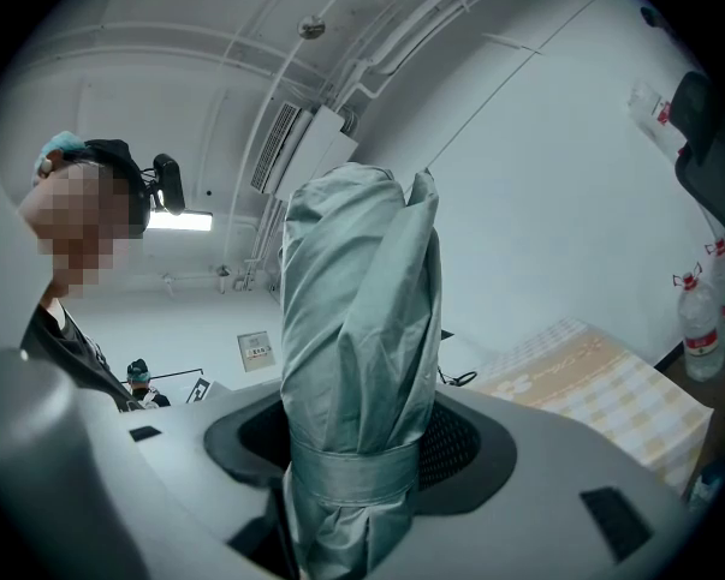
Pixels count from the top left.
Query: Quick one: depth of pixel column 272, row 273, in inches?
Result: About 123.8 inches.
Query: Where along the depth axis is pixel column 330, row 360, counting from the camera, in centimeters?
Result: About 7.3 centimeters.
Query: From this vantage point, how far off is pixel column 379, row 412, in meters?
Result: Around 0.068 meters.
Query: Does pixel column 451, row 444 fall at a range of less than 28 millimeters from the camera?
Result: no
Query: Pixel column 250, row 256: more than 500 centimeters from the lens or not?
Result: no
